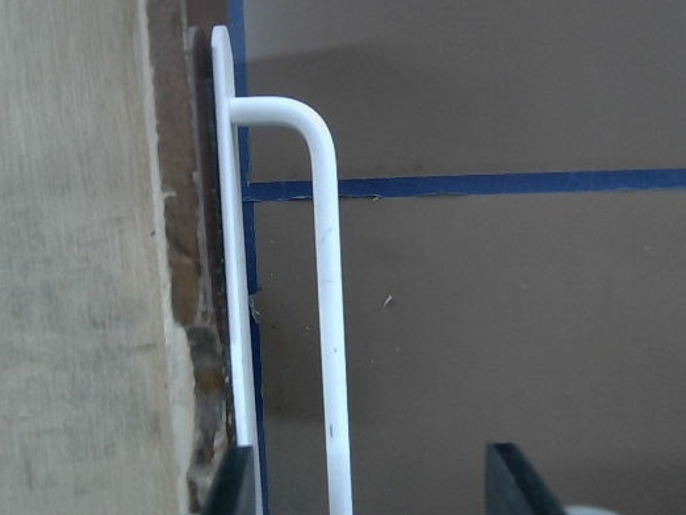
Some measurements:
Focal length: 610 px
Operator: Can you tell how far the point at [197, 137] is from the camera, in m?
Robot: 0.151 m
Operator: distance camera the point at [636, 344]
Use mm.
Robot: 303 mm
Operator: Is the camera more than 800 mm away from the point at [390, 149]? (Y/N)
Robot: N
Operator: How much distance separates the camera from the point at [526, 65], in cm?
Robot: 29.4 cm
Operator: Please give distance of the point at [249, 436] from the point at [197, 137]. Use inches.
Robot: 3.6 in
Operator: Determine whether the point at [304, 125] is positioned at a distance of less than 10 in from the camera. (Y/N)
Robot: Y
